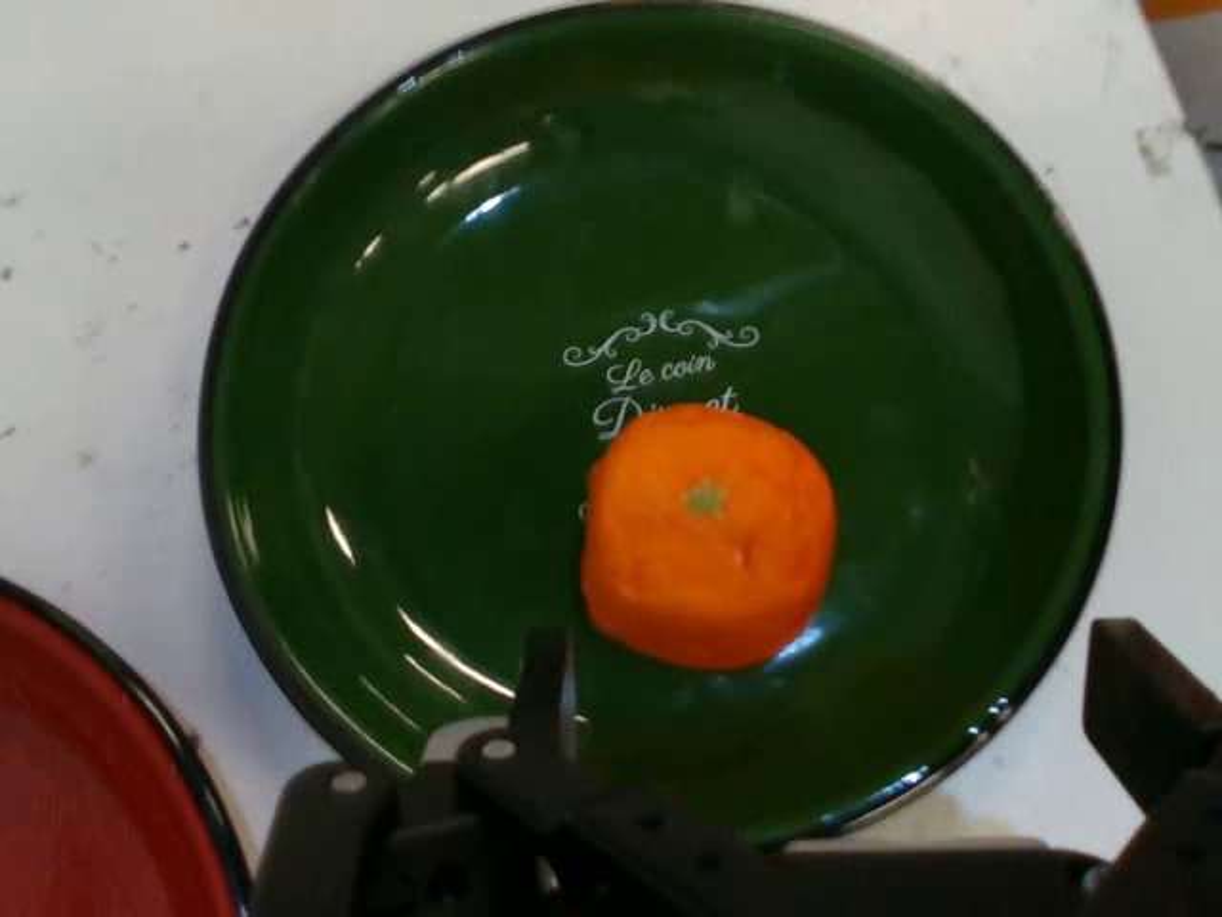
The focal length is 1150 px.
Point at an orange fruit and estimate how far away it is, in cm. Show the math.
Position in the image: (709, 535)
Edge pixels: (697, 670), (721, 407)
Apparent size = sqrt((721 - 697)**2 + (670 - 407)**2) = 264 px
Actual size ~ 6.3 cm
Distance = focal length * actual size / apparent size = 1150 * 6.3 / 264 = 27.4 cm
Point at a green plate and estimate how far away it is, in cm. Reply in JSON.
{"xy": [382, 381], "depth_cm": 31.5}
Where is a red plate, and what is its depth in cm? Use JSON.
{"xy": [77, 763], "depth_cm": 27.8}
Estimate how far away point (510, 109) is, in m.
0.33
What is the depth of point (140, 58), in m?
0.36
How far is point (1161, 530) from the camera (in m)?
0.30
